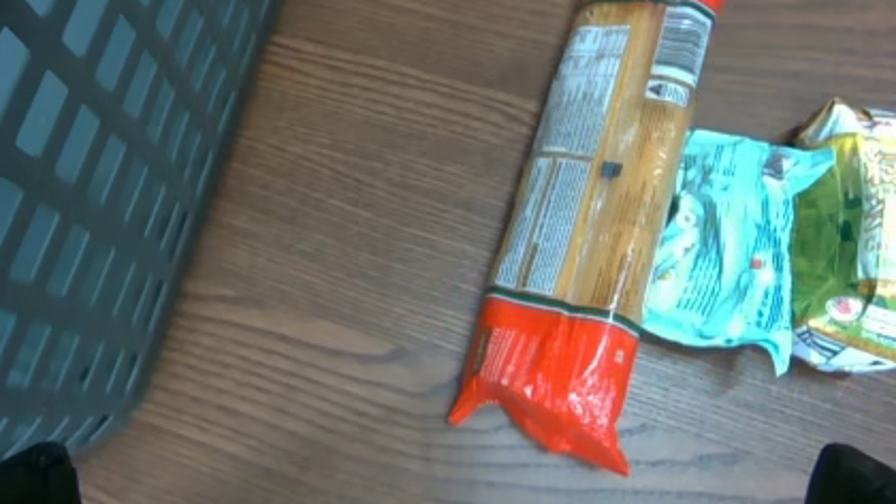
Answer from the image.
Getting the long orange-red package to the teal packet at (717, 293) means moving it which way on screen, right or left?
right

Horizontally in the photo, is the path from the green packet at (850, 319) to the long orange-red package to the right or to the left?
left

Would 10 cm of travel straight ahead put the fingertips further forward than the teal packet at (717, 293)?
no

